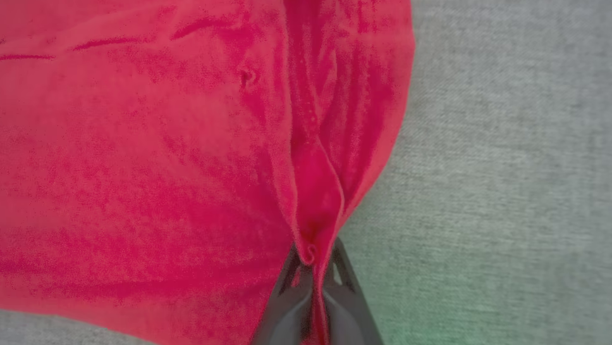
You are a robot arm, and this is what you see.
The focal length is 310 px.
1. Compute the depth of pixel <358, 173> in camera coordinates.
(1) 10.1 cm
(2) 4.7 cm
(1) 10.1 cm
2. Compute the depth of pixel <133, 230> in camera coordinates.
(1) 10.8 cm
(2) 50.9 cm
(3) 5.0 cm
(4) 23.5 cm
(1) 10.8 cm
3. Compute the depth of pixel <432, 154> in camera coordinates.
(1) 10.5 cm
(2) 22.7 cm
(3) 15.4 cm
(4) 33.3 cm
(1) 10.5 cm
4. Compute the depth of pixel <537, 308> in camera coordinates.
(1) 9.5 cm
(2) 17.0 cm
(1) 9.5 cm
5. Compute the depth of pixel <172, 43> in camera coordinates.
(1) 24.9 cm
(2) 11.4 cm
(2) 11.4 cm
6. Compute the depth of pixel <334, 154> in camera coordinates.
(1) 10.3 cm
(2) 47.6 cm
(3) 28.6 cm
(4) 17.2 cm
(1) 10.3 cm
